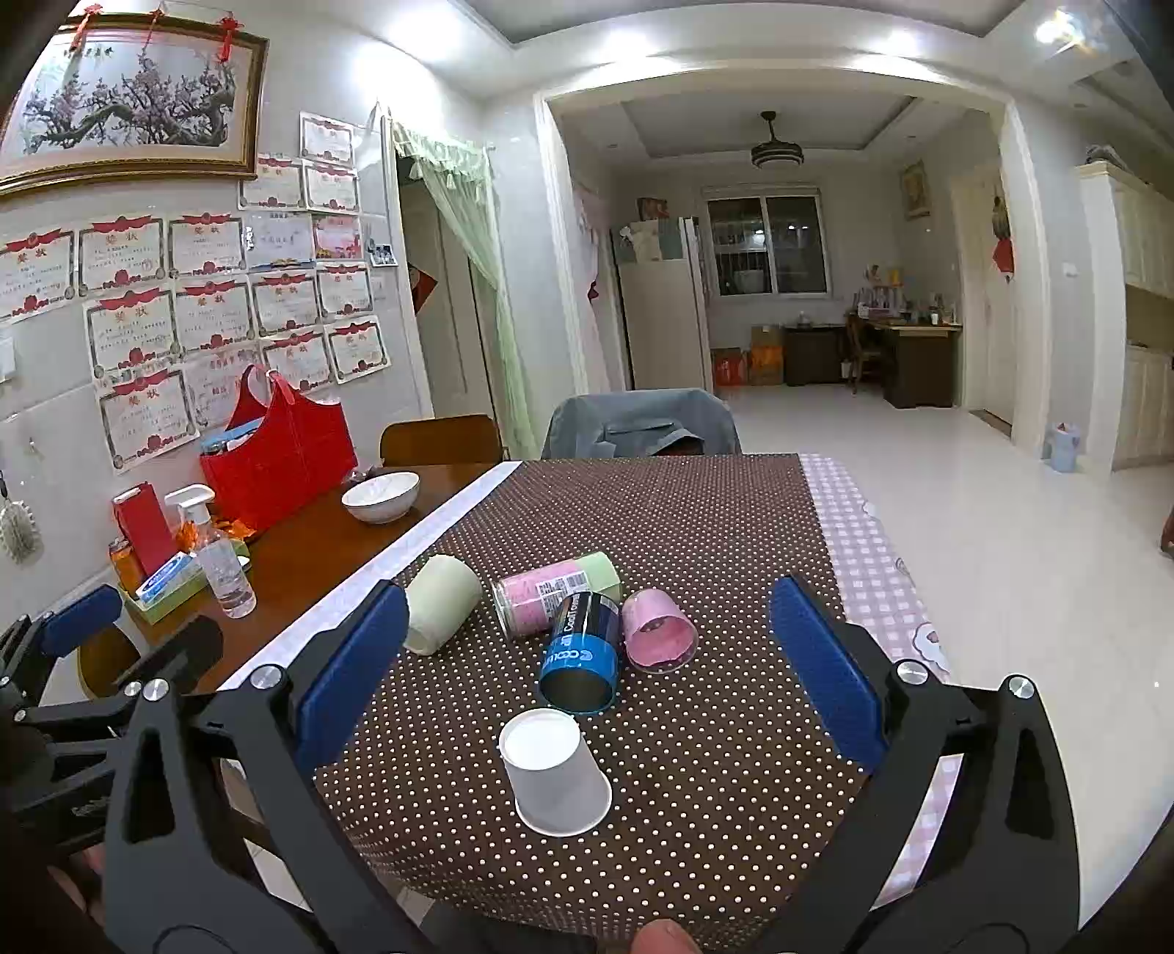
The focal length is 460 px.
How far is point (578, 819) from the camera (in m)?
0.237
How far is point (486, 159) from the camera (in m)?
2.236
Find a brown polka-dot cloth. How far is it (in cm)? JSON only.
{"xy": [661, 514], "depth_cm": 70.3}
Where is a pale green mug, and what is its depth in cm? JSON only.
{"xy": [441, 602], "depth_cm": 45.4}
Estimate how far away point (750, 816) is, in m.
0.227
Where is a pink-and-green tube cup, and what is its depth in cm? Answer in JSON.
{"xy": [558, 591], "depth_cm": 45.1}
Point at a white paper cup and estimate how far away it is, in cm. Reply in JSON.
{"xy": [555, 771], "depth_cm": 22.5}
